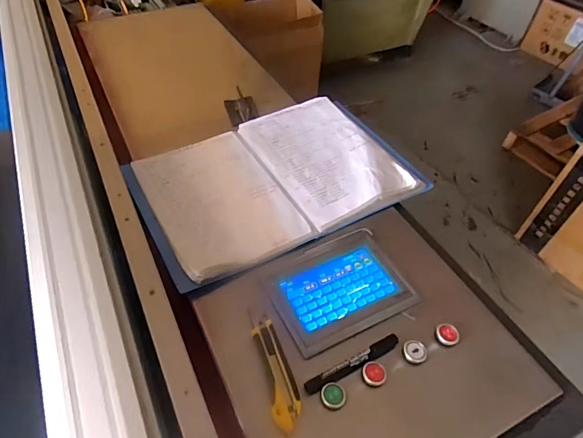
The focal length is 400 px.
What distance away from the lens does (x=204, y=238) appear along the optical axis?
63.3 centimetres

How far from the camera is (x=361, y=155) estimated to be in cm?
76.0

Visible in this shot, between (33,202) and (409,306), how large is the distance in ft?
1.770

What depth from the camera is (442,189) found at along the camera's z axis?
70.68 inches

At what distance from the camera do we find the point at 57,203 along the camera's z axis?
519 millimetres

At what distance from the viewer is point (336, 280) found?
60.9cm

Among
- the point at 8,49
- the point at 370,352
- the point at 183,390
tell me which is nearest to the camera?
the point at 183,390

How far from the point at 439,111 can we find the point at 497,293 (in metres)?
1.103

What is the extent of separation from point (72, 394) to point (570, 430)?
57.2cm

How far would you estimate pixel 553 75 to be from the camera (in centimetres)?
238.6

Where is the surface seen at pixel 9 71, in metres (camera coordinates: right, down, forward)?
(-0.545, -0.284, 0.751)

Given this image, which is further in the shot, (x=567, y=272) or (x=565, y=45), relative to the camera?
(x=565, y=45)

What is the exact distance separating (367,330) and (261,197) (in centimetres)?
27.8

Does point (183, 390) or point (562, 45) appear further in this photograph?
point (562, 45)

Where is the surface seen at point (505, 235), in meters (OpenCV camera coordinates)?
(0.824, 0.063, 1.609)

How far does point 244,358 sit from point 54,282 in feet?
0.813

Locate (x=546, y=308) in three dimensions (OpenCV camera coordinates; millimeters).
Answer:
(826, 289, 1361)

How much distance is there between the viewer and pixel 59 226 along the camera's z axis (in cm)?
49.5

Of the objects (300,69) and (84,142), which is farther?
(300,69)

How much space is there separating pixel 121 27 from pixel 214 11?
82.1 cm

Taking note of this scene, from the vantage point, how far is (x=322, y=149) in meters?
0.779

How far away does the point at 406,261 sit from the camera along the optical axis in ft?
2.092

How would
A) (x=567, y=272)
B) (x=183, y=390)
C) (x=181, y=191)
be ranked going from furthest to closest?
(x=567, y=272), (x=181, y=191), (x=183, y=390)
